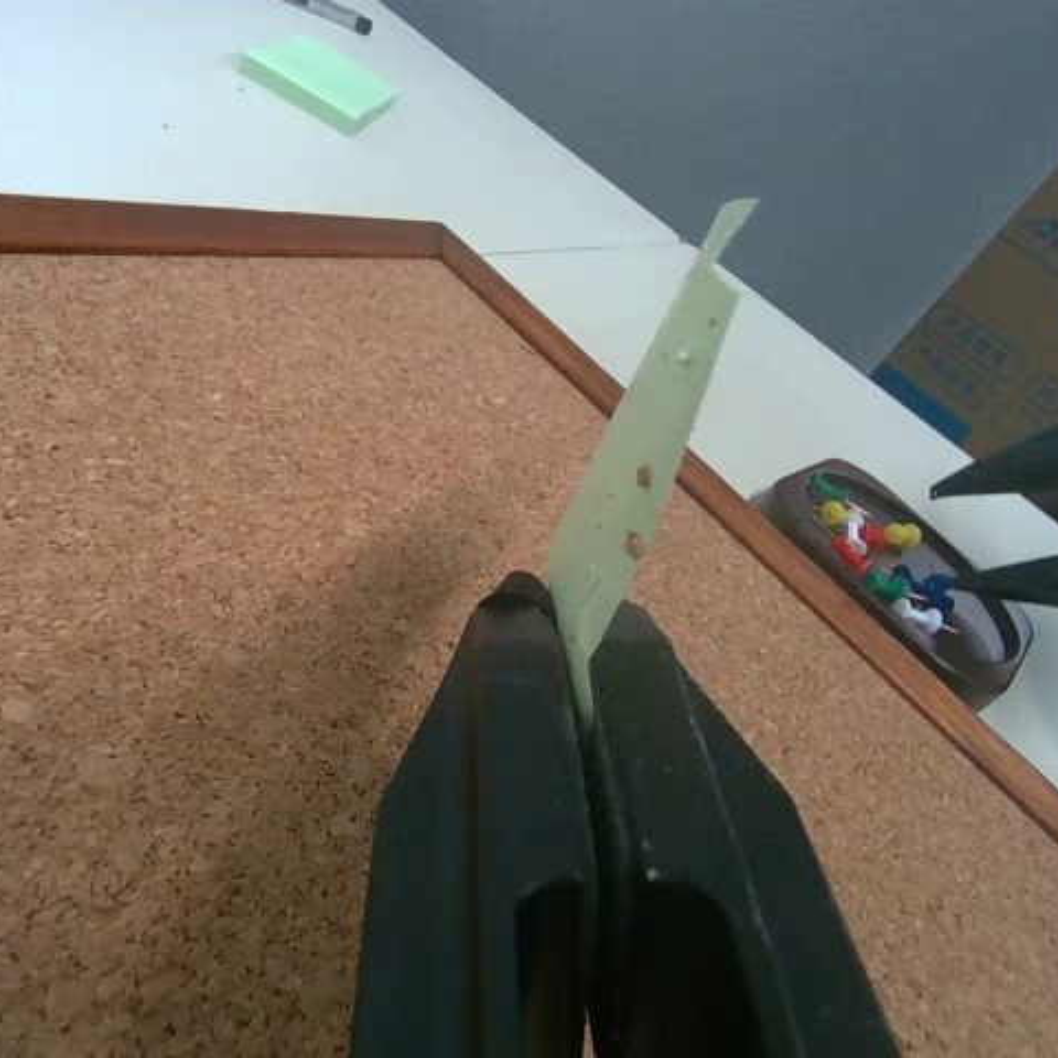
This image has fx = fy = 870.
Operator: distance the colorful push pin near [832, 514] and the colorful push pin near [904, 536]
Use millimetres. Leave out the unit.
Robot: 33
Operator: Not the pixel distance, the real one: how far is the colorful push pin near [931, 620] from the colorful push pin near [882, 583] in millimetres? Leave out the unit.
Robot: 18
